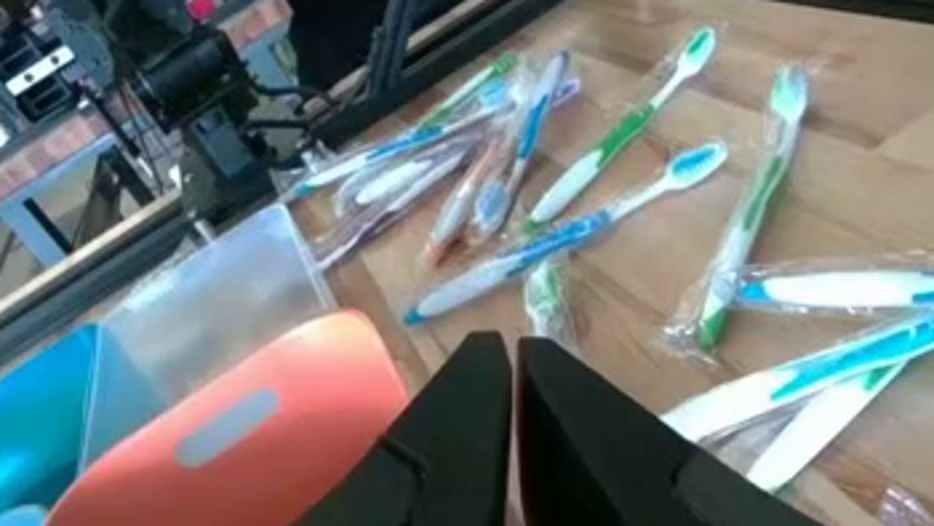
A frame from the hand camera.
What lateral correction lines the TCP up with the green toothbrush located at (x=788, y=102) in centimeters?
right 16.9
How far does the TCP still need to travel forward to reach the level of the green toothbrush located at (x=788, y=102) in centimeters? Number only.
34.0
